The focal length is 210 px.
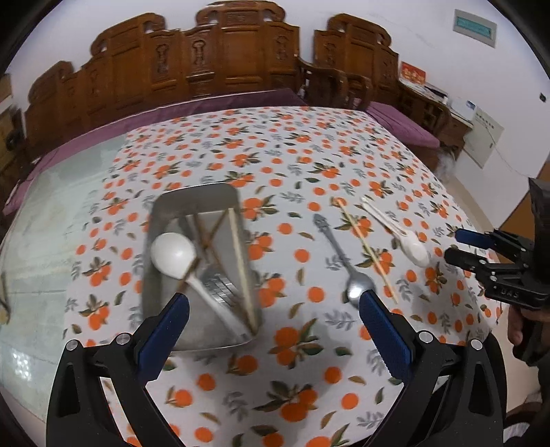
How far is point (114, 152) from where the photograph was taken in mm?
433

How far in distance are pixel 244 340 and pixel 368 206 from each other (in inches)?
11.36

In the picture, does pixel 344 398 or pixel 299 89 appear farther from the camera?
pixel 299 89

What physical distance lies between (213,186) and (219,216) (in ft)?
0.158

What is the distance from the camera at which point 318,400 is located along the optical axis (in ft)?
0.563

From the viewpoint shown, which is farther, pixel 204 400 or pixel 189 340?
pixel 189 340

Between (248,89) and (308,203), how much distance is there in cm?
107.3

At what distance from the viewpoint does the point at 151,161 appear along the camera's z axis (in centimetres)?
40.1

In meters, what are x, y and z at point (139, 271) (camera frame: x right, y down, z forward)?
(-0.187, 0.052, 0.247)

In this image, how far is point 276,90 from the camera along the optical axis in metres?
1.034

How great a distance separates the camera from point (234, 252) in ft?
0.899

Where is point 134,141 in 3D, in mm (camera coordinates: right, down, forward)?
(-399, -263, 462)

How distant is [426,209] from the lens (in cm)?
36.1

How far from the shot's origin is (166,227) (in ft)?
0.937

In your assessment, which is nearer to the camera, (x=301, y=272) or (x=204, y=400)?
(x=204, y=400)

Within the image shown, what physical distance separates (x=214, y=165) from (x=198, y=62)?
3.307ft

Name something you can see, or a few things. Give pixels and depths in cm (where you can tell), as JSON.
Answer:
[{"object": "glass-topped table", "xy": [52, 213]}, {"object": "white spoon", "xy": [400, 234], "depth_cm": 29.2}, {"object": "single chopstick", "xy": [366, 246], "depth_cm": 29.3}, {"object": "metal fork", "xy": [220, 285], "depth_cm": 23.2}, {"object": "metal spoon", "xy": [359, 281], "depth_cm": 25.4}, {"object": "grey metal tray", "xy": [162, 213], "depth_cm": 26.9}]

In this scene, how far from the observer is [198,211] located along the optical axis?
0.306 meters
